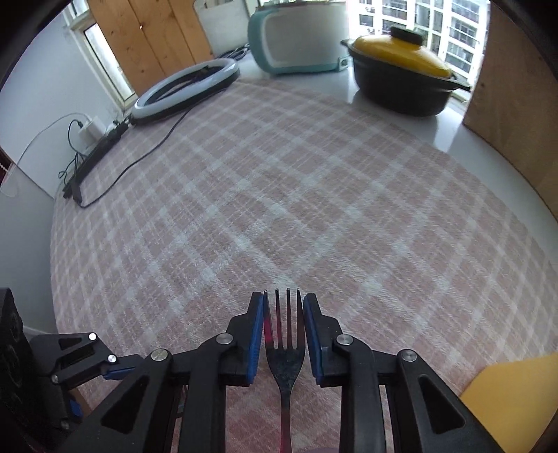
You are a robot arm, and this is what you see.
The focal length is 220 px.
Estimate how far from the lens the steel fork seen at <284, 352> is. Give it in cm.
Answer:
11.6 cm
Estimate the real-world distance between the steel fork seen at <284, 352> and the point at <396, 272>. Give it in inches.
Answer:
3.8 in
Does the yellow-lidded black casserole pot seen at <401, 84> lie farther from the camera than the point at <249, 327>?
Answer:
Yes
